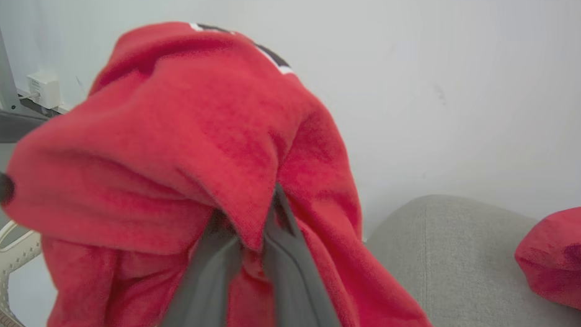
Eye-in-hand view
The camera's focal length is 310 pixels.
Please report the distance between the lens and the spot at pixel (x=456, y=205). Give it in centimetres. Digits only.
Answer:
45.1
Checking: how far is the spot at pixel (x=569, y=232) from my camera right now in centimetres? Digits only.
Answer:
26.7
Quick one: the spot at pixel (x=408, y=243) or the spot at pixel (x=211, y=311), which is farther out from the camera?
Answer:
spot at pixel (x=408, y=243)
